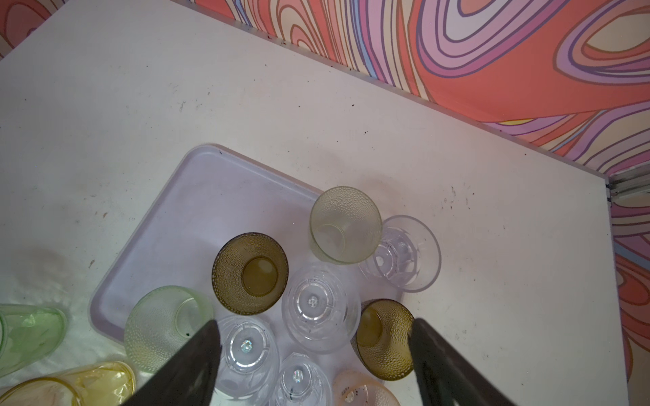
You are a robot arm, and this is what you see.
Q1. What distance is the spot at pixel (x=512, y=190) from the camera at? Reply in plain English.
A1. Looking through the camera, the spot at pixel (x=512, y=190) is about 43.1 centimetres away.

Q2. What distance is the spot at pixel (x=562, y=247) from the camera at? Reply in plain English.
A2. Looking through the camera, the spot at pixel (x=562, y=247) is about 40.6 centimetres away.

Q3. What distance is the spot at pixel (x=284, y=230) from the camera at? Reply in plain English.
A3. Looking through the camera, the spot at pixel (x=284, y=230) is about 34.9 centimetres away.

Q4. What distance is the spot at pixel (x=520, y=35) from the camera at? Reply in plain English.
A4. Looking through the camera, the spot at pixel (x=520, y=35) is about 35.9 centimetres away.

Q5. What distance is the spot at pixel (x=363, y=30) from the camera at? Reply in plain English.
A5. Looking through the camera, the spot at pixel (x=363, y=30) is about 43.0 centimetres away.

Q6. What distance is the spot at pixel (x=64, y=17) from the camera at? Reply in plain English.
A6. Looking through the camera, the spot at pixel (x=64, y=17) is about 42.5 centimetres away.

